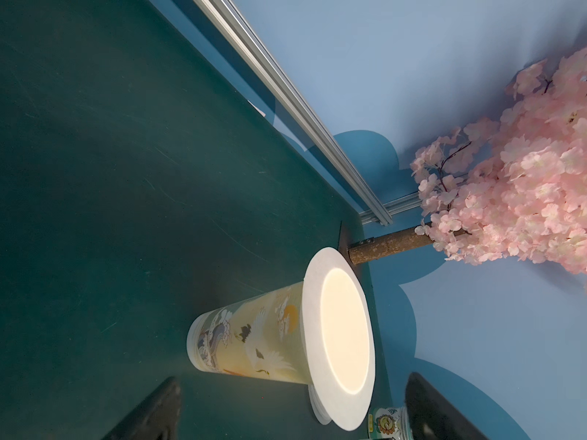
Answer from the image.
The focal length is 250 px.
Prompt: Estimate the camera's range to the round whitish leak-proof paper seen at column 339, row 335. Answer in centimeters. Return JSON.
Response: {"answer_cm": 17.1}

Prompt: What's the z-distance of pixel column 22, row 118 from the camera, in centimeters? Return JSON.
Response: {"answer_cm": 19.6}

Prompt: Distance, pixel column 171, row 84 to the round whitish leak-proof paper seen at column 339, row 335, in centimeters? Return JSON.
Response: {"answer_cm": 34.0}

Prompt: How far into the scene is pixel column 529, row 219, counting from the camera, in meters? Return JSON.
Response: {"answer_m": 0.410}

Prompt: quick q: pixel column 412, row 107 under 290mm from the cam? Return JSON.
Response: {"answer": false}

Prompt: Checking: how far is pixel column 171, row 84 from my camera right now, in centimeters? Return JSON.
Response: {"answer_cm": 32.5}

